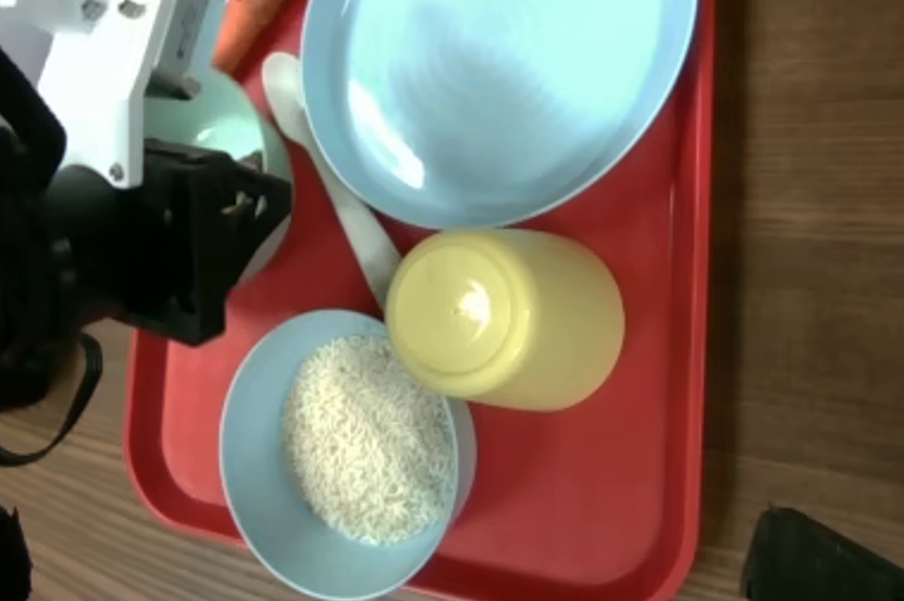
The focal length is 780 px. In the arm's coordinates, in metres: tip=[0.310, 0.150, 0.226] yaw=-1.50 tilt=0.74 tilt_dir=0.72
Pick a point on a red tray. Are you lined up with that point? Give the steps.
Red tray: pixel (676, 432)
Spot straight below the gripper: (677, 427)
Gap right in the image ~ -0.001 m
Gap up in the image ~ -0.002 m
Image right, in the arm's axes = (cos(yaw), sin(yaw)) = (cos(-1.50), sin(-1.50)) = (0.071, -0.997)
Image up, in the arm's axes = (-sin(yaw), cos(yaw)) = (0.997, 0.071)
Move = gap right * image right + gap up * image up = -0.001 * (0.071, -0.997) + (-0.002) * (0.997, 0.071) = (-0.002, 0.001) m
Goal = tip + move = (0.310, 0.150) + (-0.002, 0.001) = (0.308, 0.151) m
Length of the move = sqrt((-0.002)**2 + 0.001**2) = 0.002 m
Lined up (within 0.02 m)? 0.002 < 0.02, so yes
